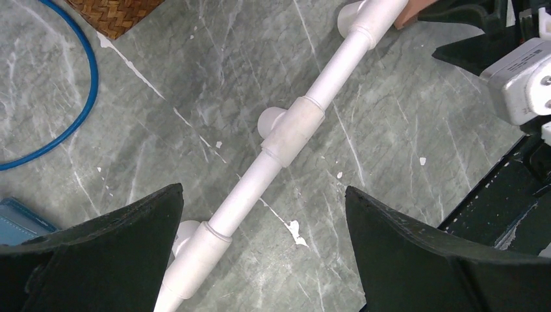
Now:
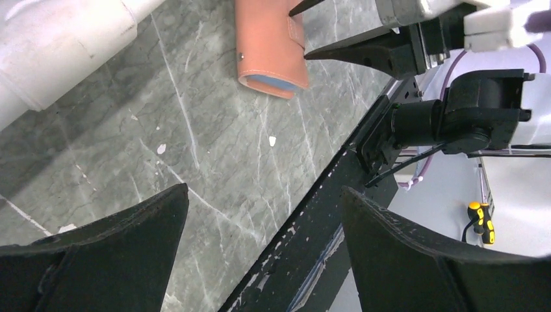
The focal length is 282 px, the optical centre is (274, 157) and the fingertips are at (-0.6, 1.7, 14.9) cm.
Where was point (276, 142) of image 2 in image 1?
[426, 161]
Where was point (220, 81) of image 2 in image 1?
[376, 122]
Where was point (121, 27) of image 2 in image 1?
[318, 119]
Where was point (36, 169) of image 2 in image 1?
[279, 191]
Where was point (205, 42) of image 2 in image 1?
[364, 97]
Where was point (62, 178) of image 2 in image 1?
[290, 195]
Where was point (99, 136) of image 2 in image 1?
[305, 171]
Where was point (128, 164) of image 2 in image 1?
[321, 185]
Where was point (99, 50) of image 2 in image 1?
[309, 134]
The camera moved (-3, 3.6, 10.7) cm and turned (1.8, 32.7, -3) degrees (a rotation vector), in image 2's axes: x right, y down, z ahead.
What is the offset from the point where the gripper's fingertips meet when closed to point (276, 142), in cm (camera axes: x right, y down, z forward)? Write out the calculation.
Match in image 1: (426, 161)
Lens distortion: small
Without the rotation = (426, 161) rotated by (-1.8, -32.7, 3) degrees = (252, 172)
Disparity in y = 172 - 142 = 30 px
Pixels from centre = 172 - 157 = 15 px
Depth = (focal length * move down - pixels from centre * move ahead) / disparity = (282 * 3.6 - 15 * 10.7) / 30 = (1015.2 - 160.5) / 30 = 854.7 / 30 = 28.5 cm
Right of the camera = (x - centre x) * depth / focal length = (276 - 274) * 28.5 / 282 = 0.2 cm
Down from the camera = (y - centre y) * depth / focal length = (142 - 157) * 28.5 / 282 = -1.5 cm
From the fingertips = (right, down, depth) - fingertips = (0.2, -1.5, 28.5) - (-0.6, 1.7, 14.9) = (0.8, -3.2, 13.6) cm
Between the fingers? no
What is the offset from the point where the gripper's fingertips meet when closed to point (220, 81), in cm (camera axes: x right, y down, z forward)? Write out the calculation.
Match in image 1: (376, 122)
Lens distortion: small
Without the rotation = (376, 122) rotated by (-1.8, -32.7, 3) degrees = (211, 133)
Disparity in y = 133 - 81 = 52 px
Pixels from centre = 133 - 157 = -24 px
Depth = (focal length * move down - pixels from centre * move ahead) / disparity = (282 * 3.6 - (-24) * 10.7) / 52 = (1015.2 - (-256.8)) / 52 = 1272 / 52 = 24.5 cm
Right of the camera = (x - centre x) * depth / focal length = (220 - 274) * 24.5 / 282 = -4.7 cm
Down from the camera = (y - centre y) * depth / focal length = (81 - 157) * 24.5 / 282 = -6.6 cm
From the fingertips = (right, down, depth) - fingertips = (-4.7, -6.6, 24.5) - (-0.6, 1.7, 14.9) = (-4.1, -8.3, 9.6) cm
Between the fingers? no
